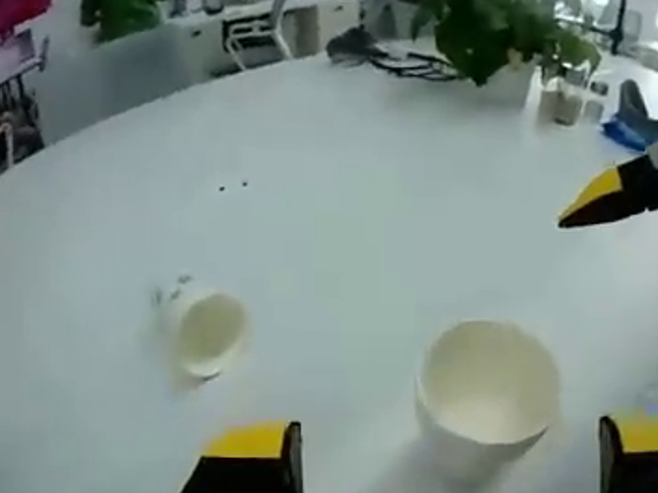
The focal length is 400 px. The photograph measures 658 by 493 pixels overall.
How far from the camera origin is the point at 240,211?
498 mm

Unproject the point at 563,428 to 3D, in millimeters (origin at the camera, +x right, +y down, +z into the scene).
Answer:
(169, 143, 240)

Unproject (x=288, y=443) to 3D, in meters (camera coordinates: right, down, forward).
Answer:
(-0.014, 0.051, 0.096)

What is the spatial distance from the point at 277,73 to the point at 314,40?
6.859ft

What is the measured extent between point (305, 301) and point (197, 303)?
0.381 ft

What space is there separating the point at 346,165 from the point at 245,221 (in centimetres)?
17.5

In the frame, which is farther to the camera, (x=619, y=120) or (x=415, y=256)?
(x=619, y=120)

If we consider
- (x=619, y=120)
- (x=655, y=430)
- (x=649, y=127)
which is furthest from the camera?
(x=619, y=120)

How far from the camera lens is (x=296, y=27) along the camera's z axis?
279.0 cm

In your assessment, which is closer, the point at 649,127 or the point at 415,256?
the point at 415,256

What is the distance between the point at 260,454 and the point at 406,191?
0.448 meters

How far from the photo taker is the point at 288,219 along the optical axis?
47.5 cm

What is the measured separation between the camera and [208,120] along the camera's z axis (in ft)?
2.497

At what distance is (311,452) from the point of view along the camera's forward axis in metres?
0.260

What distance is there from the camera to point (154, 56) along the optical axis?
0.925m

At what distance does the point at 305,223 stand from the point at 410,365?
0.726ft

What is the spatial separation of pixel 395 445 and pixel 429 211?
0.290m

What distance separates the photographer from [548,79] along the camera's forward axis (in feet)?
2.220

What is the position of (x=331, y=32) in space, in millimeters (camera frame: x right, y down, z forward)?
(-71, -1655, 2801)

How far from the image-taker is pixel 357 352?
32.4 centimetres

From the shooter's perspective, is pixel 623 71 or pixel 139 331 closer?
pixel 139 331

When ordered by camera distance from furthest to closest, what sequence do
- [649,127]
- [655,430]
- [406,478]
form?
[649,127]
[406,478]
[655,430]

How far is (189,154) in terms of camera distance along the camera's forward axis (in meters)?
0.648
